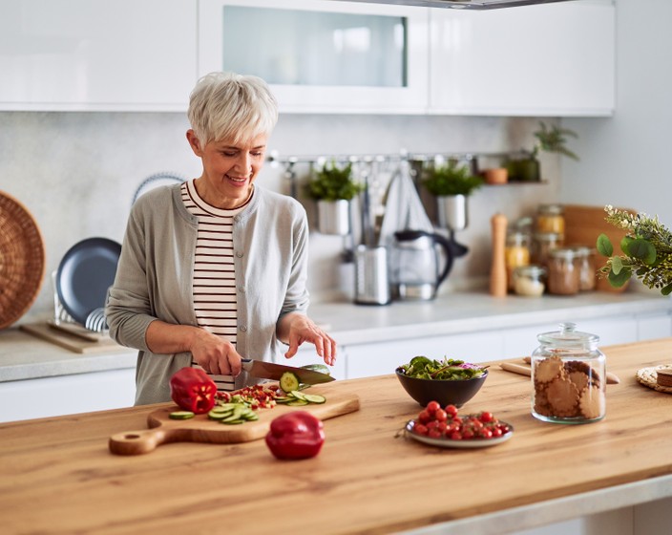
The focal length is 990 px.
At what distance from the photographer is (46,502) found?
1.54m

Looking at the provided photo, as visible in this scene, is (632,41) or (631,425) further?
(632,41)

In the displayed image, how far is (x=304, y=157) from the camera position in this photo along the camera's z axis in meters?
3.89

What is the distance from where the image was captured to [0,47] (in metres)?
2.97

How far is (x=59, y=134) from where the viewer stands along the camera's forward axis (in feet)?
11.3

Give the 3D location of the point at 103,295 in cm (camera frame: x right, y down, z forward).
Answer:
(-79, 10, 338)

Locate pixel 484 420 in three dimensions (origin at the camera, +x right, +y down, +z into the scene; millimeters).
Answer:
(278, 287, 1863)

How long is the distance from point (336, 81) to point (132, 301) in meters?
1.57

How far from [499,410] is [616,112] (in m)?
2.47

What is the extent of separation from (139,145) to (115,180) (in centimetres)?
15

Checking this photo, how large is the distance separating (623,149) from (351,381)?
2305mm

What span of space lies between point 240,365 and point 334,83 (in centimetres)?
175

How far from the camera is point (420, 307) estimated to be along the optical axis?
385 centimetres

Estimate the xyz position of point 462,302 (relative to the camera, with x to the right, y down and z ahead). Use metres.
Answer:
(0.51, 0.14, 3.97)

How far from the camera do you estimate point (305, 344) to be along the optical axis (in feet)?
10.6

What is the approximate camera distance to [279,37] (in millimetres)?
3443

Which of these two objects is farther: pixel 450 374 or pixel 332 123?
pixel 332 123

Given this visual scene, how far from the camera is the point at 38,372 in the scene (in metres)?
2.88

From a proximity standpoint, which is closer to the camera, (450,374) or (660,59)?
(450,374)

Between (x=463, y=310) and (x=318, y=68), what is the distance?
1056 millimetres

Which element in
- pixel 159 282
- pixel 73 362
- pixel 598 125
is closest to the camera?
pixel 159 282

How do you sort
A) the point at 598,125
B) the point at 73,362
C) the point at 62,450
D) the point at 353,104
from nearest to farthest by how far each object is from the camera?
the point at 62,450 → the point at 73,362 → the point at 353,104 → the point at 598,125

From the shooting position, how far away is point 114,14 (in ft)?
10.2
